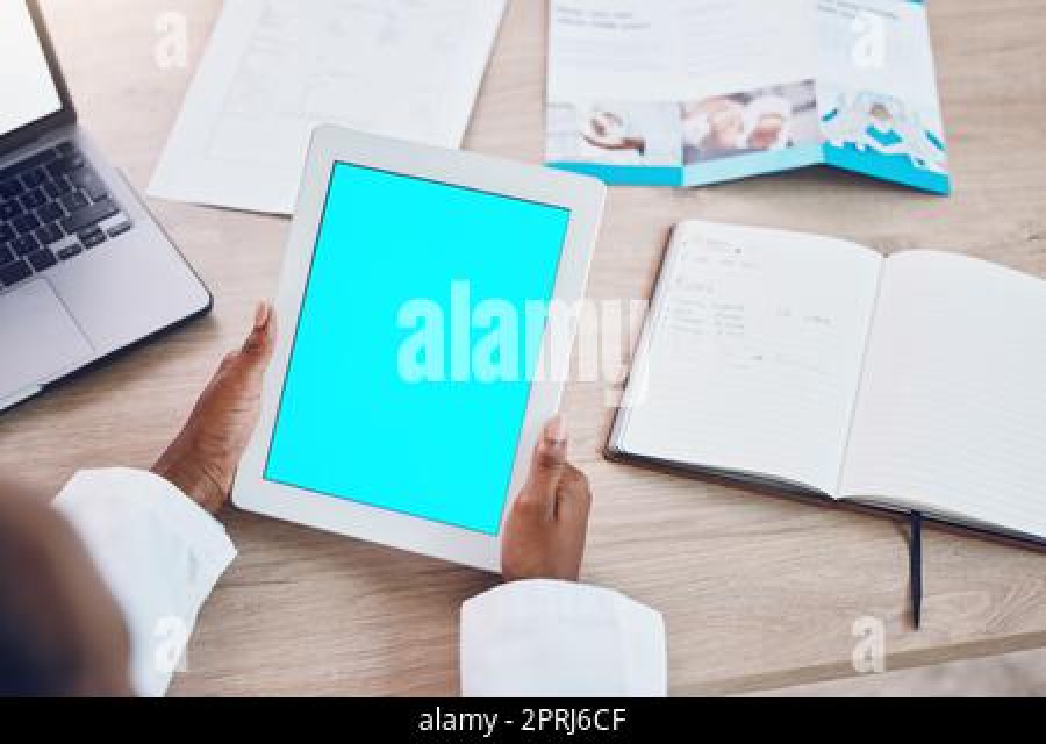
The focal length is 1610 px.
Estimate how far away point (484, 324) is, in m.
0.953
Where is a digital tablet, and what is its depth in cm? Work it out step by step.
Pixel: (419, 342)
Edge pixels: (359, 538), (475, 156)
Apparent size = √((475 − 359)² + (538 − 156)²) = 399 px
True size ≈ 23.7 cm
Depth = focal length × true size ÷ apparent size = 1610 × 23.7 ÷ 399 = 95.6 cm
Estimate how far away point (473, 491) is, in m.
0.953
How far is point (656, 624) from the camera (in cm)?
93.9
